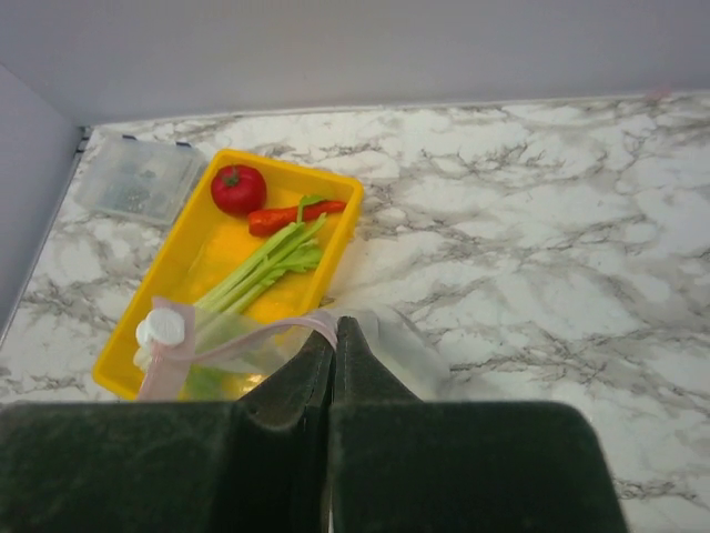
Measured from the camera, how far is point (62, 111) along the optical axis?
837 mm

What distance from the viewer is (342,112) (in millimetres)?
716

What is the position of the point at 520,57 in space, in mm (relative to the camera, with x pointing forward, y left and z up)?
(588, -222, 288)

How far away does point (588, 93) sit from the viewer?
62.2cm

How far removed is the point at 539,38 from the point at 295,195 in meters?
0.391

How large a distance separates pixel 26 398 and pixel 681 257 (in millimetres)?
918

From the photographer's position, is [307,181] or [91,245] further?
[91,245]

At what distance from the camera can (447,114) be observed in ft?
2.190

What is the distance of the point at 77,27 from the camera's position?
63.9 centimetres

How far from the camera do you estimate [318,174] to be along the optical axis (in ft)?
1.972

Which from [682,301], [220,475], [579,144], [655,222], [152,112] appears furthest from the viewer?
[152,112]

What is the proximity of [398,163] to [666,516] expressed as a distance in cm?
52.3

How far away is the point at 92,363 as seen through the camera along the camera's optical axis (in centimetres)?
64.1

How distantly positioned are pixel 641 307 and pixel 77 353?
2.551 ft

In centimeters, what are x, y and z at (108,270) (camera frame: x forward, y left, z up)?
(70.1, 40.5, -0.3)

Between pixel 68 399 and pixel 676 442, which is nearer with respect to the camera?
pixel 676 442

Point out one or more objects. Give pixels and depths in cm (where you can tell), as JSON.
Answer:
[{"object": "red tomato", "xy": [237, 189], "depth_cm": 61.9}, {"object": "white slider", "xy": [161, 329]}, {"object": "orange carrot", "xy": [291, 215], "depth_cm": 61.9}, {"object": "zipper", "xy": [235, 347]}, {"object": "yellow tray", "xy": [166, 272], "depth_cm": 61.7}]

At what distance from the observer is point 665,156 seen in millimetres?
565
